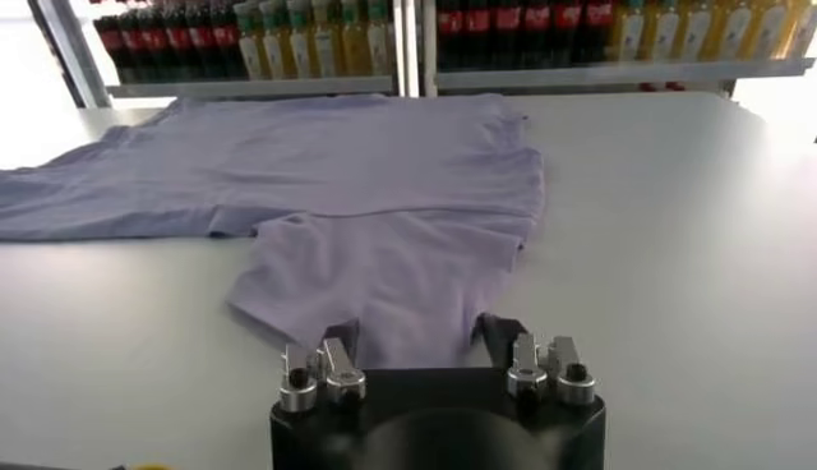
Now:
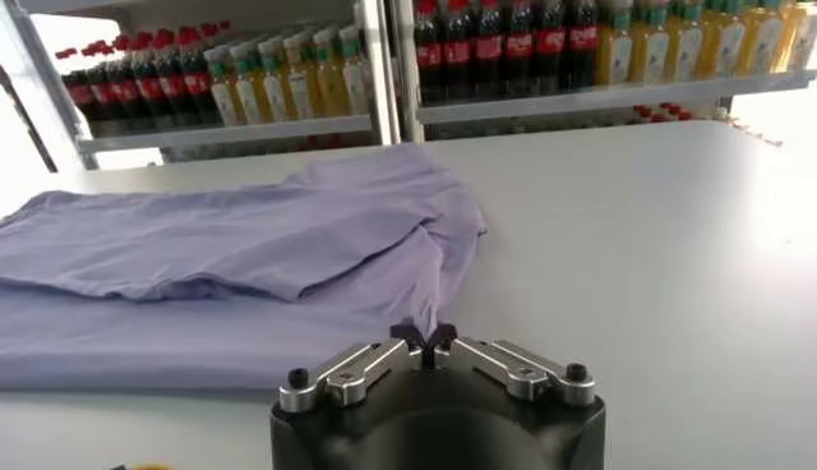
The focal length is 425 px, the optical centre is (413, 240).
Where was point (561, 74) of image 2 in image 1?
[574, 48]
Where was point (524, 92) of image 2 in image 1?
[537, 64]
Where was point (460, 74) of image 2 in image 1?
[479, 42]
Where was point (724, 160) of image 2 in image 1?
[709, 128]
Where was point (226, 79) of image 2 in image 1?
[254, 34]
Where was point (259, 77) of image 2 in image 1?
[286, 33]
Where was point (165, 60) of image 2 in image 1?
[195, 11]
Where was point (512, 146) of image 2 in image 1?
[528, 107]
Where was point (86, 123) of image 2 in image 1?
[114, 68]
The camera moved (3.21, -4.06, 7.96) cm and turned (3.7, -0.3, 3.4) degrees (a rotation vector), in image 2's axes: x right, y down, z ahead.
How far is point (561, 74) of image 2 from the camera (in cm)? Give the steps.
In image 1: (574, 48)
Lens distortion: small
With the camera's turn undone = (574, 48) rotated by (-3.7, 0.3, -3.4) degrees = (562, 71)
Disparity in y = 71 - 74 = -3 px, too small to triangulate
Depth ≈ 100.6 cm
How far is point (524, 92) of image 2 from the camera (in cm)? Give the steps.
In image 1: (537, 64)
Lens distortion: small
With the camera's turn undone = (537, 64) rotated by (-3.7, 0.3, -3.4) degrees = (527, 88)
Disparity in y = 88 - 92 = -4 px, too small to triangulate
Depth ≈ 102.0 cm
